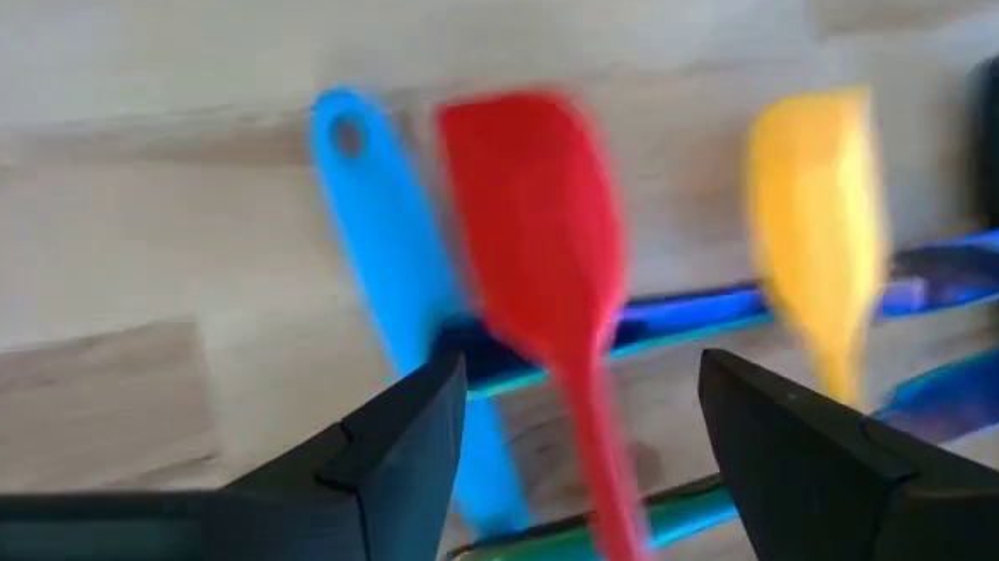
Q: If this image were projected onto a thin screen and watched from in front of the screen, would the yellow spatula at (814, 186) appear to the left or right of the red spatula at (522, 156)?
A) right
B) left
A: A
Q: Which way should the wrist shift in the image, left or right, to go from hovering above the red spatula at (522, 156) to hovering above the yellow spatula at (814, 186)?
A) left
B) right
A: B
